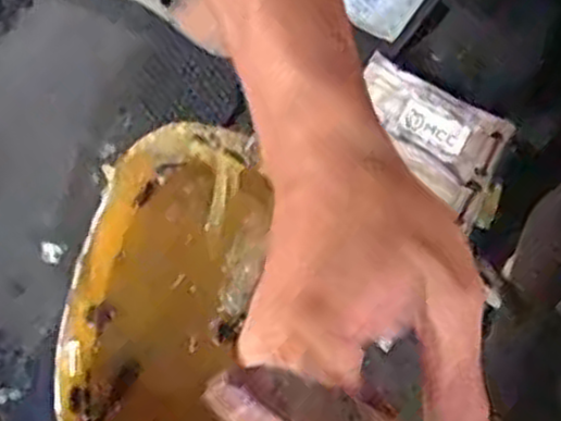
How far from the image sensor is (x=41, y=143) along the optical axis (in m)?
0.622

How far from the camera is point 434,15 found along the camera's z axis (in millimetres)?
576

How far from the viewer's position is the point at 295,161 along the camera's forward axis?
11.75 inches

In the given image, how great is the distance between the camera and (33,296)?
59.7 centimetres

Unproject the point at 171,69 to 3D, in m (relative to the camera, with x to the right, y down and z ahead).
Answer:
(-0.075, -0.098, 0.596)

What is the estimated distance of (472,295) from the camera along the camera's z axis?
0.878 feet

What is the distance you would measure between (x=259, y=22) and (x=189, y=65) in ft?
0.930

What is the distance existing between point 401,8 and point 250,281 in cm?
23.7

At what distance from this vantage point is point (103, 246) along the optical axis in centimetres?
50.0

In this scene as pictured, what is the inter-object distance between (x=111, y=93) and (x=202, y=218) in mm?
139

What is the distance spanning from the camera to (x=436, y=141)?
511 millimetres

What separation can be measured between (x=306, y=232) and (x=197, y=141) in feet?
0.786

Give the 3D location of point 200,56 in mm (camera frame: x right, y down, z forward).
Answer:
(-54, -107, 589)

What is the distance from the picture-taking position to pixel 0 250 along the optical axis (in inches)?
23.69

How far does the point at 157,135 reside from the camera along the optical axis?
0.504 metres

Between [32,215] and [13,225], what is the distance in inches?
0.56

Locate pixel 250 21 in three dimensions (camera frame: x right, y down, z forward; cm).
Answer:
(-1.0, -7.1, 32.0)
